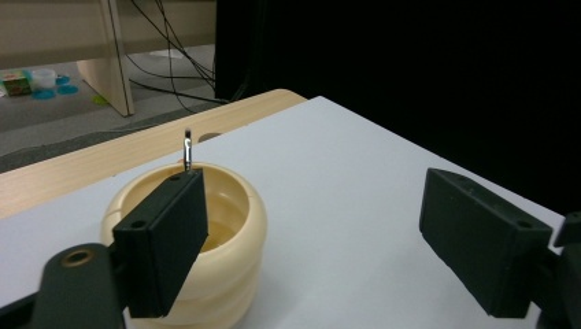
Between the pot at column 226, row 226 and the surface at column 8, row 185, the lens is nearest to the pot at column 226, row 226.
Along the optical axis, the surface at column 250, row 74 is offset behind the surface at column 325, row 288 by 112.3 centimetres.
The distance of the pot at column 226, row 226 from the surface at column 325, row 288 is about 10.6 centimetres.
